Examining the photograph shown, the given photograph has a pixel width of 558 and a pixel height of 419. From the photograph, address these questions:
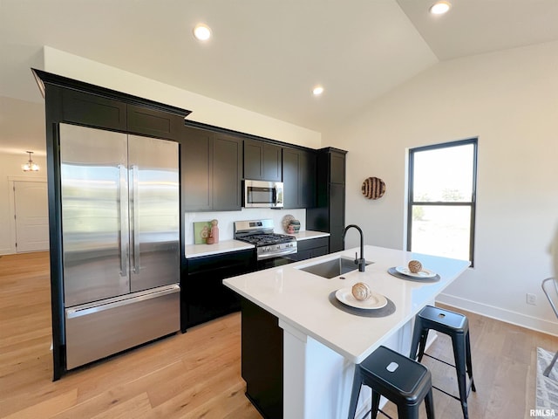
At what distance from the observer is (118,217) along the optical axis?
2.04m

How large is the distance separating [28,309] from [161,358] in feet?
7.98

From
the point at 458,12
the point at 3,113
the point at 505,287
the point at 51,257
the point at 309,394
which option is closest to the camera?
the point at 309,394

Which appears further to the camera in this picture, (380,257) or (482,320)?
(482,320)

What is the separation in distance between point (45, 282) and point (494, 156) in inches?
281

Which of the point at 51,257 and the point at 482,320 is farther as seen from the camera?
the point at 482,320

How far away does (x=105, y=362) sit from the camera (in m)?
2.07

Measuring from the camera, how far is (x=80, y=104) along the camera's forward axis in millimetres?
1873

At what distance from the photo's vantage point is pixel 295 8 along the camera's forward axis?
216 cm

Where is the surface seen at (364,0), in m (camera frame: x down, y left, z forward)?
(-1.99, -0.82, 2.18)

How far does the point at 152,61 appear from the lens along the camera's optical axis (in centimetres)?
241

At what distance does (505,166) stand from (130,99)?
13.7 ft

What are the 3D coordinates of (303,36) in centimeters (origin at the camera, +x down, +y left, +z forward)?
(-187, -27, 248)

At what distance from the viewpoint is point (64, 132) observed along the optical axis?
5.94 ft

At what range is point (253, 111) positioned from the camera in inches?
145

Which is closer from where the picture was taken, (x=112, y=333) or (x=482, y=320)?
(x=112, y=333)

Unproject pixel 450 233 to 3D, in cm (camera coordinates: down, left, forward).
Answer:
(35, -248, 333)

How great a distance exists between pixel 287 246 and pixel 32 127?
4.81 metres

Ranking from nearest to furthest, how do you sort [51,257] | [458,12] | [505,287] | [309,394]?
1. [309,394]
2. [51,257]
3. [458,12]
4. [505,287]

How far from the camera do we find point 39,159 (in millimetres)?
6410

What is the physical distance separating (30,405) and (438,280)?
301cm

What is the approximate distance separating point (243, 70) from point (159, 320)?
9.70 feet

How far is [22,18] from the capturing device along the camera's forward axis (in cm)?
177
